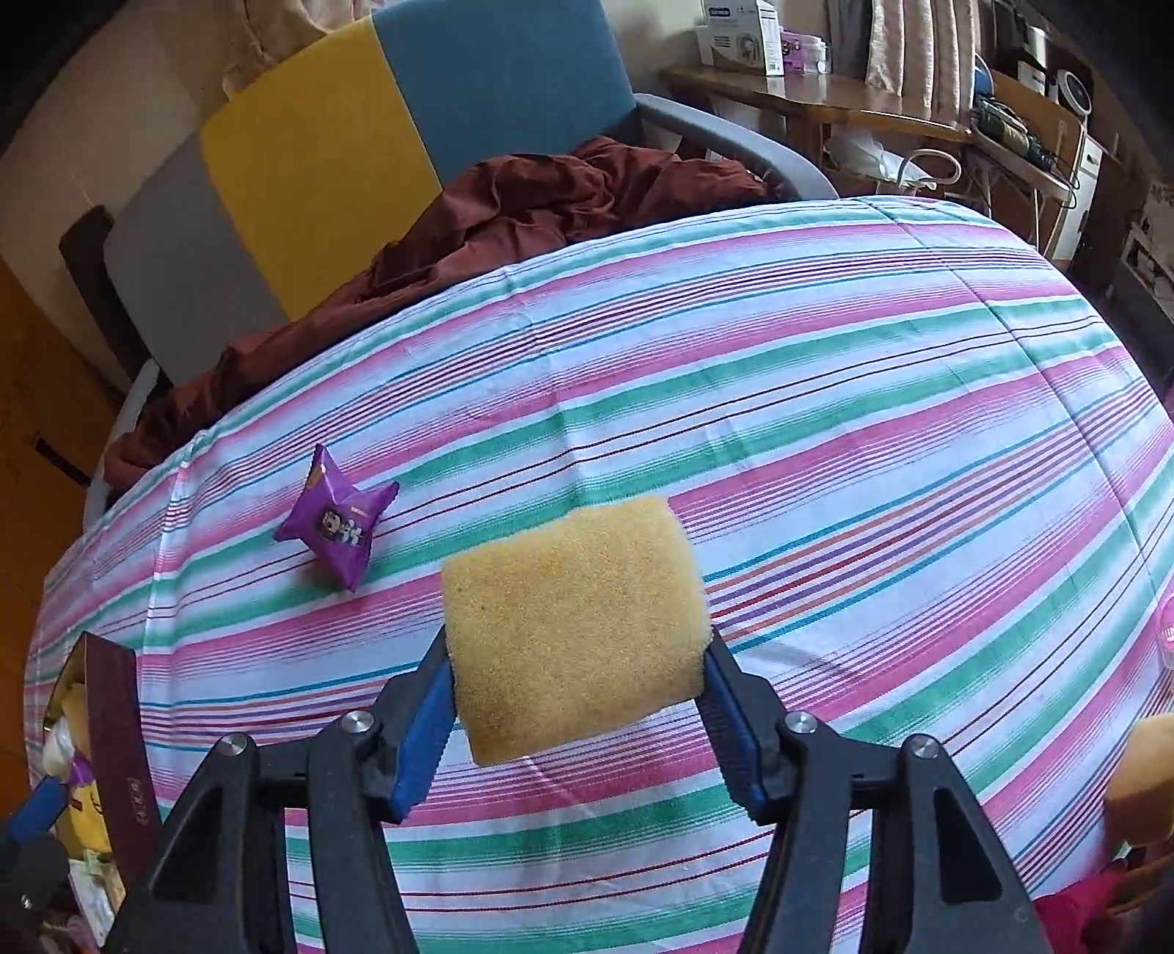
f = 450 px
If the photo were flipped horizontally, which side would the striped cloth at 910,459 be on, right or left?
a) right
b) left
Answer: b
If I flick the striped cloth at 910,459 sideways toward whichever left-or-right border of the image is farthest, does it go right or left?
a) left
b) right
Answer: a
